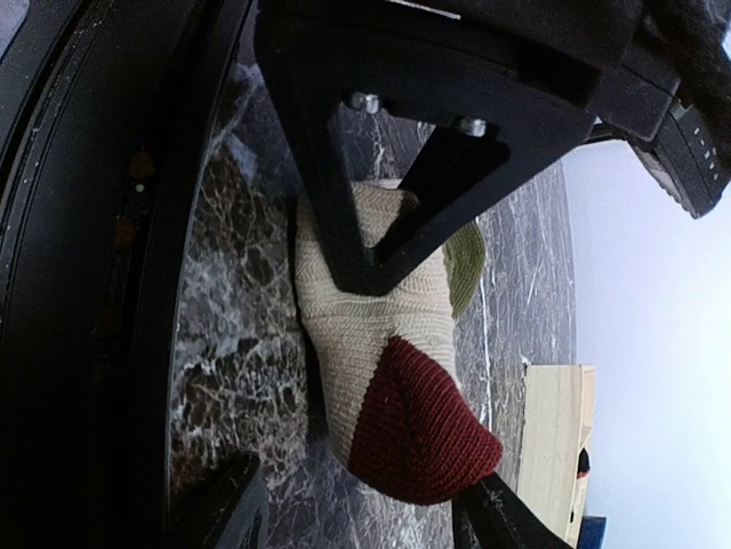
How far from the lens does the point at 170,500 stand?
3.08 inches

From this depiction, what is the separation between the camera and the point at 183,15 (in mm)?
89

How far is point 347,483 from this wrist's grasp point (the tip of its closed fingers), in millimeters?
43

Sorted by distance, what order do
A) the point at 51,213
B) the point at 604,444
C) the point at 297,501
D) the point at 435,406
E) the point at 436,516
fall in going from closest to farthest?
the point at 51,213, the point at 435,406, the point at 297,501, the point at 436,516, the point at 604,444

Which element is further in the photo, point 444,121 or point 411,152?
point 411,152

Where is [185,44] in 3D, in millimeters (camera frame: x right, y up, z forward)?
(-48, 65, 91)

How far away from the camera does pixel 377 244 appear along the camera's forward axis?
4.24 inches

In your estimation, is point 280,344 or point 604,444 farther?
point 604,444

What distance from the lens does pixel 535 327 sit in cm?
36.0

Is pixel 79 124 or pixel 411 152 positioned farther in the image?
pixel 411 152

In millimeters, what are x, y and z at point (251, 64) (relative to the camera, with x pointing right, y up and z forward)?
(-33, 67, 110)

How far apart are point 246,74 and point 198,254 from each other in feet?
0.193

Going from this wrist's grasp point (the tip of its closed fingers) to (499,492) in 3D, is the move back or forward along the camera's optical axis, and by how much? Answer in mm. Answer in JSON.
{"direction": "back", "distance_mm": 26}

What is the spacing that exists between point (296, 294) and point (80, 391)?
0.069m

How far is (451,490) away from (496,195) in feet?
0.225

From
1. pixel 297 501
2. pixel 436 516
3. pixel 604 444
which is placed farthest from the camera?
pixel 604 444

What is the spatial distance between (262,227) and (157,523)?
0.086 m

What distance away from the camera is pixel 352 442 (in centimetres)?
9.8

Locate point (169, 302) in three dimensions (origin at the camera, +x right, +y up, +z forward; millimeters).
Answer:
(-44, -7, 86)

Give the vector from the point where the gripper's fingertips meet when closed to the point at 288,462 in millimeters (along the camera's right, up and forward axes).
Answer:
(-21, -5, 16)

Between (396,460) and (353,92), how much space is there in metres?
0.081

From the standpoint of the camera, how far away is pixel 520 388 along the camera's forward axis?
1.002 ft

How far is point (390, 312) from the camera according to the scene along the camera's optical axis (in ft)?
0.364

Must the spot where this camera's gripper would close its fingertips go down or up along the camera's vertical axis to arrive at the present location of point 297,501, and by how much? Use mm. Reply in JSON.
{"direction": "down", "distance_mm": 20}

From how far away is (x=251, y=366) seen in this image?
10.3 cm

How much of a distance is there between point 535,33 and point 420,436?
0.083m

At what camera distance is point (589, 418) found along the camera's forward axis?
15.43 inches
